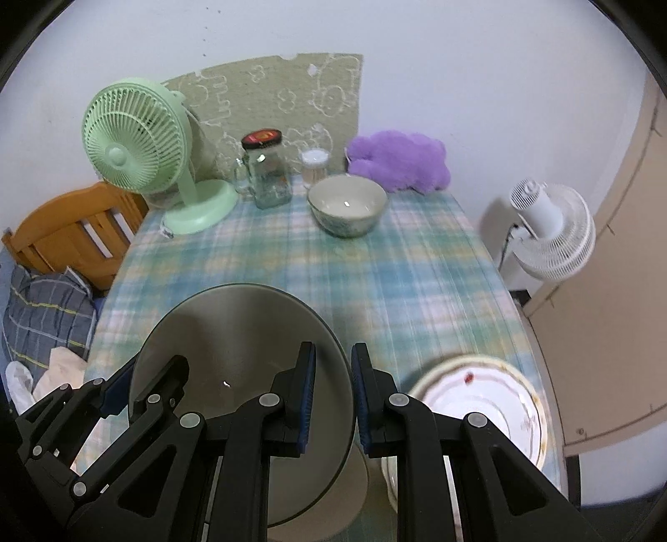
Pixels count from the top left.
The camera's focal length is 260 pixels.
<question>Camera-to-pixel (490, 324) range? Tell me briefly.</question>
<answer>Judging by eye, pixel (490, 324) is 12.7 inches from the camera.</answer>
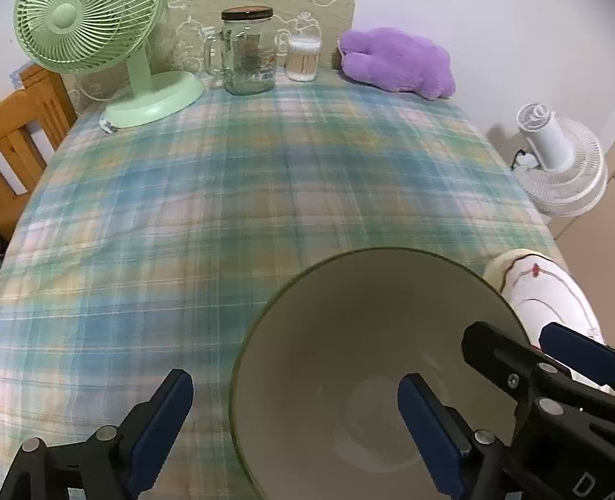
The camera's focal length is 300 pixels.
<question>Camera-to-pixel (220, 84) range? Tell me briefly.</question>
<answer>Judging by eye, pixel (220, 84) is 16.8 inches from the camera.</answer>
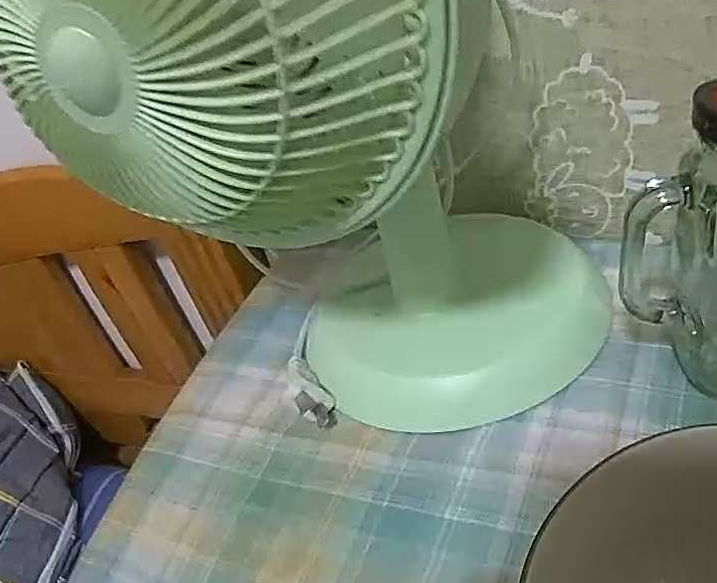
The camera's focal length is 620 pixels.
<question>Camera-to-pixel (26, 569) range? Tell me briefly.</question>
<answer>Judging by eye, pixel (26, 569) is 25.6 inches from the camera.</answer>
